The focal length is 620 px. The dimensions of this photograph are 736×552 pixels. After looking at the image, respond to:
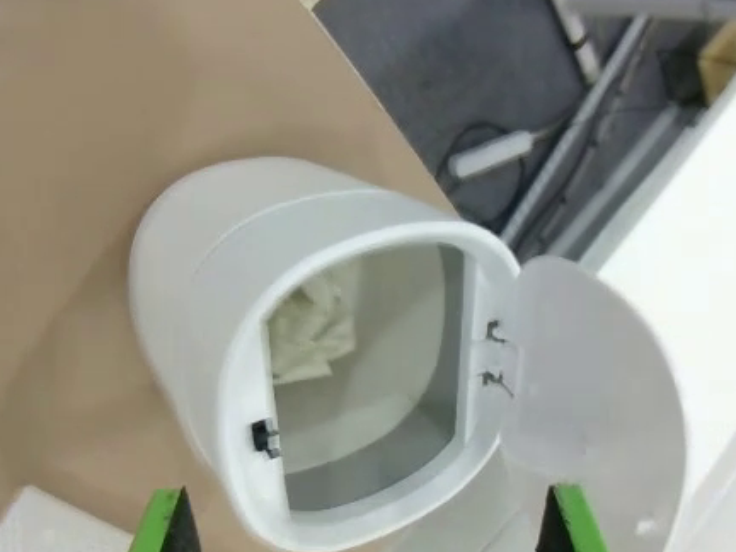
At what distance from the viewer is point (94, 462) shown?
1.011ft

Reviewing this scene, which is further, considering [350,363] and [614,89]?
[614,89]

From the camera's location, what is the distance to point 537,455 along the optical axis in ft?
0.748

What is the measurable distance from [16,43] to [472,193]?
146.7cm

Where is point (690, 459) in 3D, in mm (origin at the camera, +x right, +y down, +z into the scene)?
(86, 48, 144)

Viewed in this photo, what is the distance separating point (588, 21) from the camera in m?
1.664

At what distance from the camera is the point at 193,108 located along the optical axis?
0.915ft

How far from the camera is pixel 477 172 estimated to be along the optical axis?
158.3 cm

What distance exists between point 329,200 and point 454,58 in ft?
4.402

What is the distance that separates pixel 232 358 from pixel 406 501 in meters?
0.119

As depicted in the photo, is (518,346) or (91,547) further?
(91,547)

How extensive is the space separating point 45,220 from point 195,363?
0.403 ft

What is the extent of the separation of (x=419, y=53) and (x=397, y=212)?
128.5 centimetres

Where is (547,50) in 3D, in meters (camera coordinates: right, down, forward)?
(0.494, -0.635, 1.601)

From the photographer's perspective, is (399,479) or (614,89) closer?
(399,479)

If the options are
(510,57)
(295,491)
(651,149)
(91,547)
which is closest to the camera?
(295,491)

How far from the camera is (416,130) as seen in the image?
57.23 inches

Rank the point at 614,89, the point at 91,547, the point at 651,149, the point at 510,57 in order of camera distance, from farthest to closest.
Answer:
the point at 651,149, the point at 614,89, the point at 510,57, the point at 91,547

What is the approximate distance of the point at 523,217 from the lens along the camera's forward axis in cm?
173.2

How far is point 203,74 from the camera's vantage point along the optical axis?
0.906ft

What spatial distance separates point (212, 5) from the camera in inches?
10.46

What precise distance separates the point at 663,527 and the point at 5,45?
0.302 metres

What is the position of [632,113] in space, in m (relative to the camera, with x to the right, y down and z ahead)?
(0.873, -0.554, 1.885)
